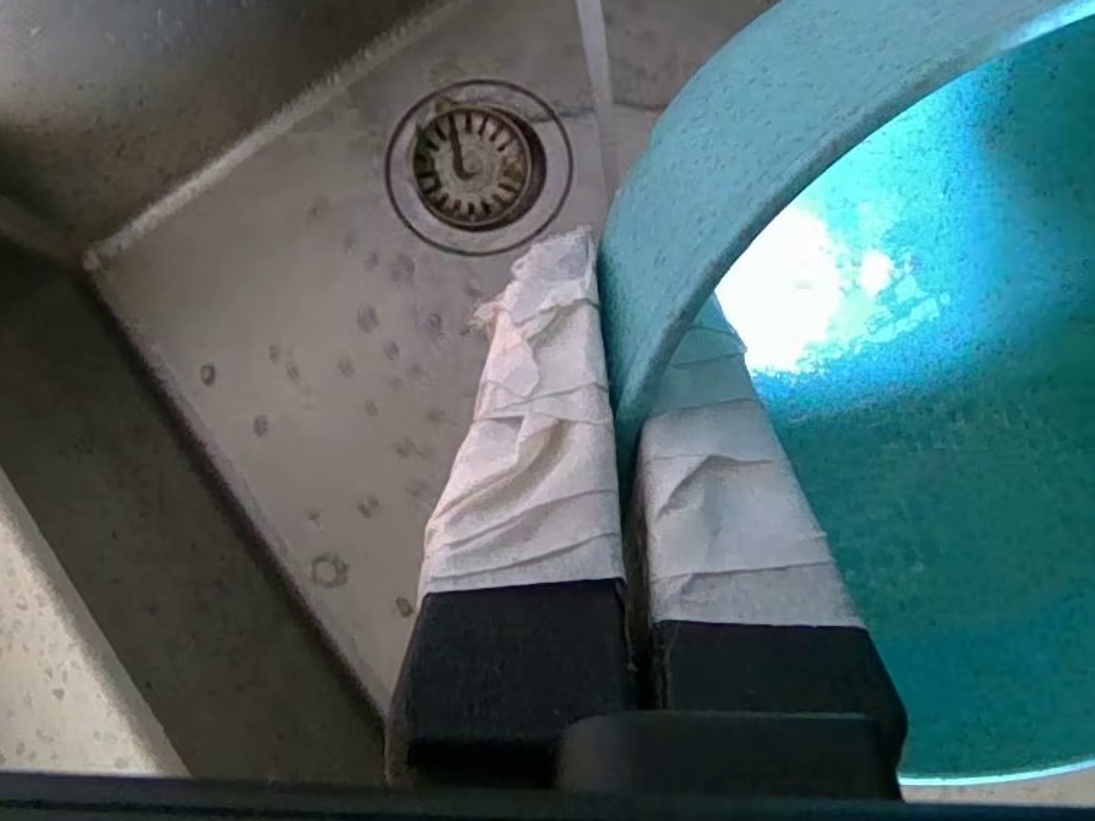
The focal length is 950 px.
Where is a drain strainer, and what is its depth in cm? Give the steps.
Position in the image: (479, 158)
Edges: (386, 168), (570, 168)
Size in pixels = 570 - 386 = 184 px
Real size ≈ 11.2 cm
Distance from the camera = focal length · real size / size in pixels = 950 · 11.2 / 184 = 57.8 cm
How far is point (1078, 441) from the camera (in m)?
0.150
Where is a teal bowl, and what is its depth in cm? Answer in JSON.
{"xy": [1069, 93], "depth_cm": 13.7}
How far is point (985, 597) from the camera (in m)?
0.147
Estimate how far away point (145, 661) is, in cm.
33.8
